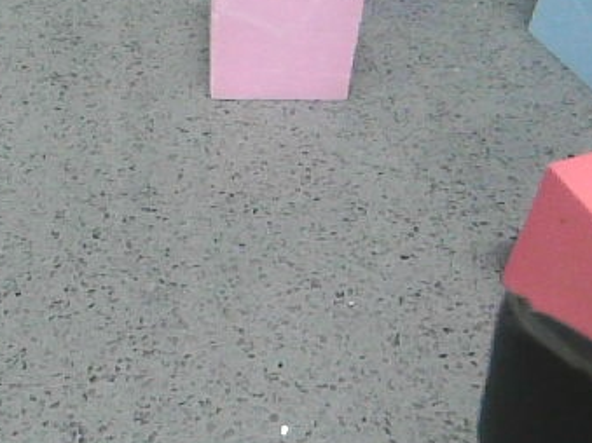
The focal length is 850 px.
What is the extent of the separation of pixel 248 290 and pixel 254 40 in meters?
0.113

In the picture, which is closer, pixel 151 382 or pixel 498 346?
pixel 498 346

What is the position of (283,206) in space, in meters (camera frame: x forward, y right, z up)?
(0.341, -0.005, 0.006)

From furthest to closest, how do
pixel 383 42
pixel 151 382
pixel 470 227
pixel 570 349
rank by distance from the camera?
pixel 383 42 → pixel 470 227 → pixel 151 382 → pixel 570 349

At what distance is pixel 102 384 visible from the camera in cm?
27.9

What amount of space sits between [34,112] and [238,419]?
173 millimetres

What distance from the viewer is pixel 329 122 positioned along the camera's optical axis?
0.378 m

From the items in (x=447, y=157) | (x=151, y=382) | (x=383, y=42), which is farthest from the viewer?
(x=383, y=42)

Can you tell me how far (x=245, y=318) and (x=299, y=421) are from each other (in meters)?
0.043

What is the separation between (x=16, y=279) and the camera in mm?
304

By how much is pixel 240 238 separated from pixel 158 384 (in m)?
0.070

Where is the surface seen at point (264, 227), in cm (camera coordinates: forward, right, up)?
(33.2, -1.2, -0.2)

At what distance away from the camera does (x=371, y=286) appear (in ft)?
1.042

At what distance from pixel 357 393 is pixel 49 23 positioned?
0.245 meters

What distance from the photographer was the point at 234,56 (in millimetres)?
366

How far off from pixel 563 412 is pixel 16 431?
0.211 m

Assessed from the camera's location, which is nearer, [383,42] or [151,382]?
[151,382]

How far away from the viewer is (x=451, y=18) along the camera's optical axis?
442mm

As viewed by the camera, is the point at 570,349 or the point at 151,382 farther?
the point at 151,382

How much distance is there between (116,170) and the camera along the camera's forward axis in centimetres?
34.7

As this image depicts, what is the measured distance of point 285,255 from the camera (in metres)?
0.324

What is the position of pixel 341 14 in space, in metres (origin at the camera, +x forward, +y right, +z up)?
(0.354, 0.019, 0.086)

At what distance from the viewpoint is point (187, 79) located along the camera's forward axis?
39.1cm
